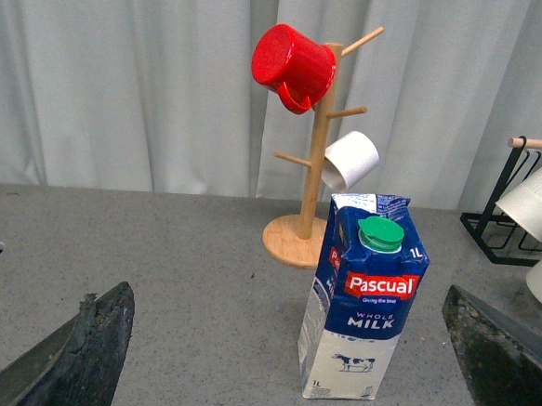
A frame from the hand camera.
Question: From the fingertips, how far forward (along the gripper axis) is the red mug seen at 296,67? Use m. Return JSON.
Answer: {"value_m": 0.342}

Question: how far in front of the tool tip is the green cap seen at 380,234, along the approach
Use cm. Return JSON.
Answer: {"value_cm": 15.4}

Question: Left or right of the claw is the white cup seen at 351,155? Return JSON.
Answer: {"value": "right"}

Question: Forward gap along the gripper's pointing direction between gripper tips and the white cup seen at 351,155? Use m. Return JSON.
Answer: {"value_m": 0.411}

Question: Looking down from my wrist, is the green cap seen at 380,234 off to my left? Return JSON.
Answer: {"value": false}

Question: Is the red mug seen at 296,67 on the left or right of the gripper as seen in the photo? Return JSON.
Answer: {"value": "right"}

